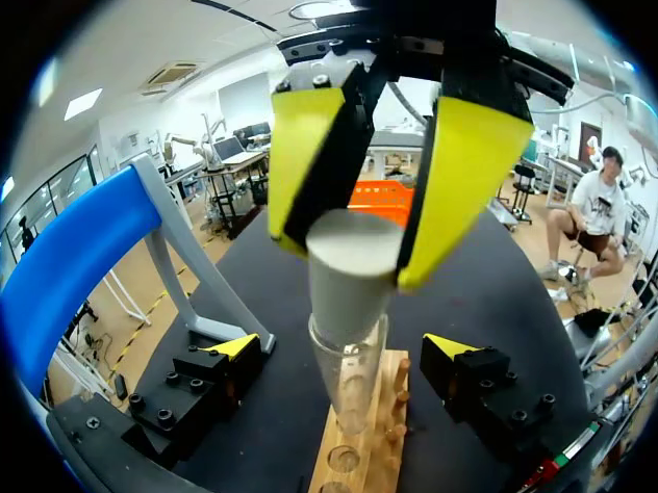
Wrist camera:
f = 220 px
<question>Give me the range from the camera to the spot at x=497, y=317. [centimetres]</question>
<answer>Approximately 25.0 cm.</answer>
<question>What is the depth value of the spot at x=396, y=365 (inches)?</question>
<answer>Somewhere near 8.5 in.</answer>
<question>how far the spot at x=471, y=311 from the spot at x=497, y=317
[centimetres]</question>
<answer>My estimate is 4.7 cm.</answer>
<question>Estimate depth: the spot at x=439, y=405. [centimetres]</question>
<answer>The spot at x=439, y=405 sits about 17.4 cm away.</answer>
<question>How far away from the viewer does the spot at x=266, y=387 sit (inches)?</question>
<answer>I'd estimate 8.8 in.</answer>
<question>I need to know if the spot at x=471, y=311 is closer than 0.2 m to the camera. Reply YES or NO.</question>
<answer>NO</answer>
